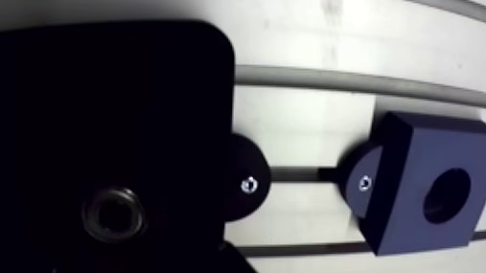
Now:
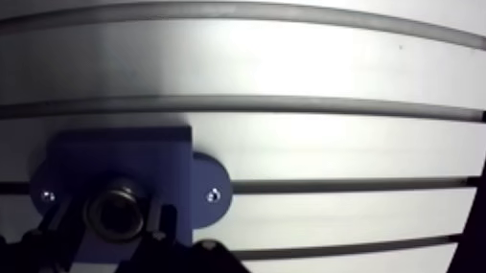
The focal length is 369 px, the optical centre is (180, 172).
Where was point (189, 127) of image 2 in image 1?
[484, 122]
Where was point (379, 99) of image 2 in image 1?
out of view
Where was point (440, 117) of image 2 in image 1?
out of view
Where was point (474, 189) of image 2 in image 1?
out of view
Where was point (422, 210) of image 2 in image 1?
out of view
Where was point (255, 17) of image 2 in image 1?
out of view
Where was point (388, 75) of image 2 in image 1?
out of view
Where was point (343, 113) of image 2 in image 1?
out of view
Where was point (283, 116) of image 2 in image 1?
out of view
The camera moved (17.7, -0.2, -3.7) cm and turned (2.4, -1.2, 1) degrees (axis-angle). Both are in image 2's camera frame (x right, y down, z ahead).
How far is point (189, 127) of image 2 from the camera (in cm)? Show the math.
In image 1: (484, 122)
Lens distortion: too large to triangulate
Estimated depth: about 19.5 cm
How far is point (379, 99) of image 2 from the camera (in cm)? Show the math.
In image 1: out of view, so can't triangulate
Estimated depth: about 18.7 cm
